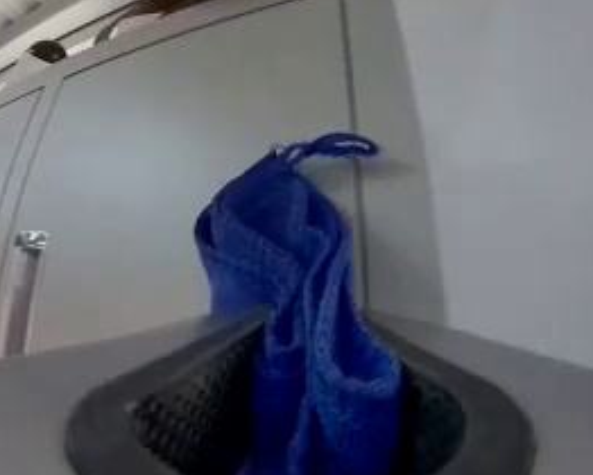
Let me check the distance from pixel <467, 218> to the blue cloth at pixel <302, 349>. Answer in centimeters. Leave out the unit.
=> 52.5
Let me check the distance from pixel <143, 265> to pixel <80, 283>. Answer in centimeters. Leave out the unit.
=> 5.1
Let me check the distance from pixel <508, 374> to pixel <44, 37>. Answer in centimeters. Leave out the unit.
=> 188.1
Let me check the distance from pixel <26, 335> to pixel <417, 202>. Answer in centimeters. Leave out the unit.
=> 24.8
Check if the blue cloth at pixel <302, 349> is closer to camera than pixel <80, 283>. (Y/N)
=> Y
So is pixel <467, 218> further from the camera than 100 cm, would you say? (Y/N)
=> N
